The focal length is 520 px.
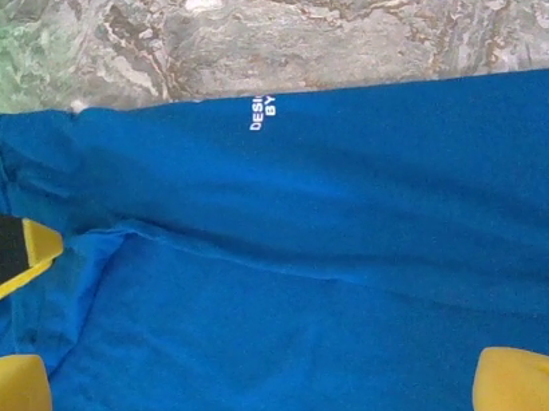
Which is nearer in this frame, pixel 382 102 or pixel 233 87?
pixel 382 102

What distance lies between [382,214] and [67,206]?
10.89 inches

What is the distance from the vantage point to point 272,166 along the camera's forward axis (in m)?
0.33

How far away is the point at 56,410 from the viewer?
42.2 centimetres

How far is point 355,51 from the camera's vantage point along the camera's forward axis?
1.009ft

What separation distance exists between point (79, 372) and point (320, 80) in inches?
11.41

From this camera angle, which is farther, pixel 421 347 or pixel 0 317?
pixel 0 317

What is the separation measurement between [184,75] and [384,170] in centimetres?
18.2

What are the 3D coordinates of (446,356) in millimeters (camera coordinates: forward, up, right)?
(260, -73, 83)

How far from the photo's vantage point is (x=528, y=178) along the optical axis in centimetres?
24.7

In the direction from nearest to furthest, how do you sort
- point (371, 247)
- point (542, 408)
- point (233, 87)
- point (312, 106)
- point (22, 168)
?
point (542, 408) → point (371, 247) → point (312, 106) → point (233, 87) → point (22, 168)

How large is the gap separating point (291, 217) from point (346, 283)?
0.05m

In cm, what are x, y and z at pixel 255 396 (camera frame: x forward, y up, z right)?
(31.9, -11.5, -1.2)

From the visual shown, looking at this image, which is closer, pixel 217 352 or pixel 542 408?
pixel 542 408

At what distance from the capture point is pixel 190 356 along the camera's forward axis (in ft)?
1.15

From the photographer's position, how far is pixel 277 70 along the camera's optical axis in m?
0.34

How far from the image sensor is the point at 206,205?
0.35 meters

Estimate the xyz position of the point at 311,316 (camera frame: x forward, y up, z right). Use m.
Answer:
(0.303, -0.063, 0.021)

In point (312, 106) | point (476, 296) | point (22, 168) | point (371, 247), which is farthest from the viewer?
point (22, 168)

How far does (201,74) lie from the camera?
379 mm

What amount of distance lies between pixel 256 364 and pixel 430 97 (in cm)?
18.5

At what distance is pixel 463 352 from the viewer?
0.26 metres

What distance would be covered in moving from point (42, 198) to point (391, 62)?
1.069 ft
